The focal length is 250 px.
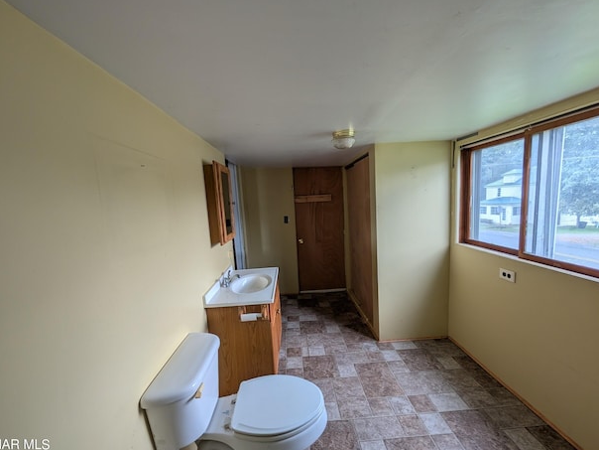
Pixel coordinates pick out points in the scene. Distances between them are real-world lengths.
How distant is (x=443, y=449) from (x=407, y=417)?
0.88 feet

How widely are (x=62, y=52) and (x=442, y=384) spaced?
2.99 meters

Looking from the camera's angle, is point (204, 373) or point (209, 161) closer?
point (204, 373)

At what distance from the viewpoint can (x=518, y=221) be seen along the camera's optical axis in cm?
192

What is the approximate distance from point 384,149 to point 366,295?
1.78 metres

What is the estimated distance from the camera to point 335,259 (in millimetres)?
4193

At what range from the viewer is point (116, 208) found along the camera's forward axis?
3.15ft

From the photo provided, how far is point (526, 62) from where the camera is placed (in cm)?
101

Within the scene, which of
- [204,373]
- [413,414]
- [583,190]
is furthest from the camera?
[413,414]

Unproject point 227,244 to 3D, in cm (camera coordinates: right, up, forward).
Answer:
(-79, -22, 268)

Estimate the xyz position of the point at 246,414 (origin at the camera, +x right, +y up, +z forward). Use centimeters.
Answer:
(-28, -98, 126)

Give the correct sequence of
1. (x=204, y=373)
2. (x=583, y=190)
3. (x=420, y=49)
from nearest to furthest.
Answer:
(x=420, y=49) → (x=204, y=373) → (x=583, y=190)

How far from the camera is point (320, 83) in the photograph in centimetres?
109

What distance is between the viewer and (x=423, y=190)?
2.55m

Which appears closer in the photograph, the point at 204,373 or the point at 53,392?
the point at 53,392

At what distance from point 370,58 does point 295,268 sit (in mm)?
3506

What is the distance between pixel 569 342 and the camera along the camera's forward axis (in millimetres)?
1506

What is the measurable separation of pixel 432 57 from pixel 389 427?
7.18 feet

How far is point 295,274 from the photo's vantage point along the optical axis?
414 centimetres

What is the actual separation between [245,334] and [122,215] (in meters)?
1.30

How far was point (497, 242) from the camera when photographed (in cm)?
214

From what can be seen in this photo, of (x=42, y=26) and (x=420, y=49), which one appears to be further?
(x=420, y=49)

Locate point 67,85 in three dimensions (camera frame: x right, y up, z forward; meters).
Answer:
(-0.72, 0.43, 0.77)
